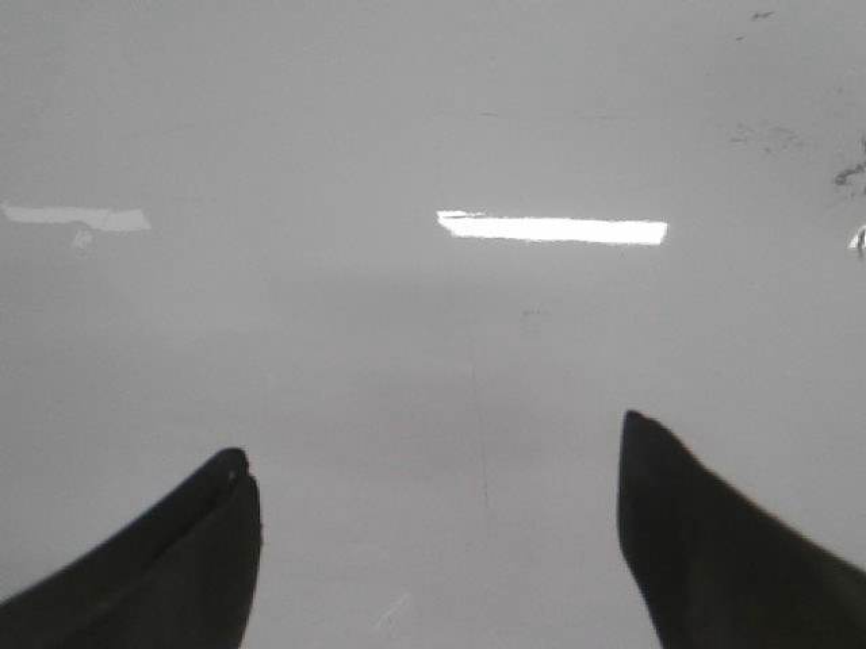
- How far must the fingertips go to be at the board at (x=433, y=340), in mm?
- 228 mm from the fingertips.
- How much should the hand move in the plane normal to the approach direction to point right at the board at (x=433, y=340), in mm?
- Move 2 mm to the left and 65 mm down.
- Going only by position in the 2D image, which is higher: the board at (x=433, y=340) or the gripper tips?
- In the 2D image, the board at (x=433, y=340) appears higher than the gripper tips.
